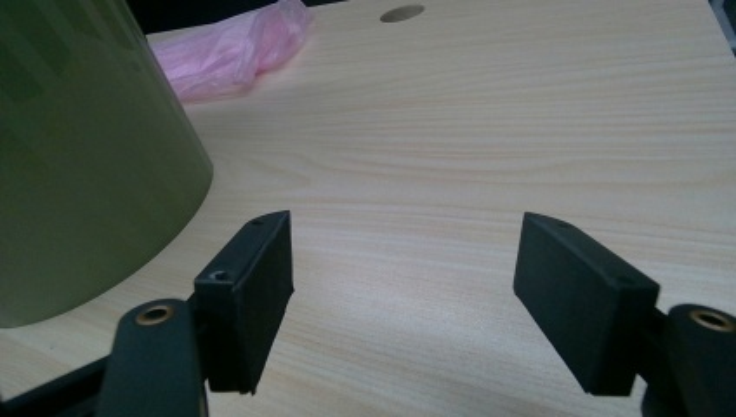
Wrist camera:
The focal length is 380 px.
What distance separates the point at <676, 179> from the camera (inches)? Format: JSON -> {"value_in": 6.4}
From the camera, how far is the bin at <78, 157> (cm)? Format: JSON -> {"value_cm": 17.2}
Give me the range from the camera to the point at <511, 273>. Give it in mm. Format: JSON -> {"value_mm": 151}
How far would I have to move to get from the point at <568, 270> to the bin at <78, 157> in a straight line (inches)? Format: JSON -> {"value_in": 7.9}
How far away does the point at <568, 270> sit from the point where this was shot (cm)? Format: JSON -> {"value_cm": 7.8}
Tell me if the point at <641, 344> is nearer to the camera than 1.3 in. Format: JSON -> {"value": false}
